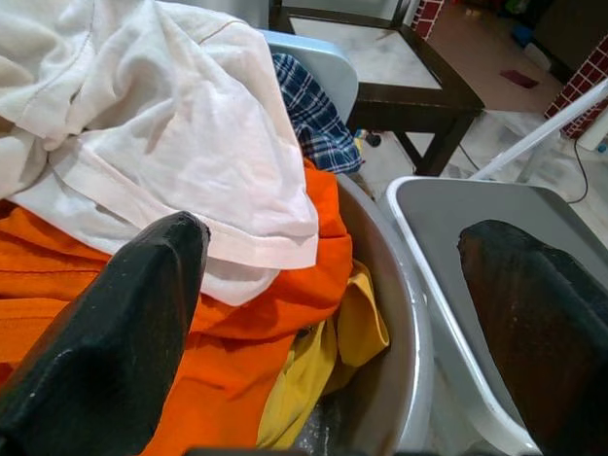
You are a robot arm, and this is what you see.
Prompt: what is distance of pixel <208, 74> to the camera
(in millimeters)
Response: 181 millimeters

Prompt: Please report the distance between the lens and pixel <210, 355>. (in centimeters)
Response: 18.4 centimeters

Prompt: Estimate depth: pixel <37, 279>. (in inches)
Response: 5.5 inches

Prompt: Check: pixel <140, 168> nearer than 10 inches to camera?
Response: yep

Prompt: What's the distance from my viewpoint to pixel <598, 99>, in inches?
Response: 23.7 inches

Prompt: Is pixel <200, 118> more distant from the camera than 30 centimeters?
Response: nope

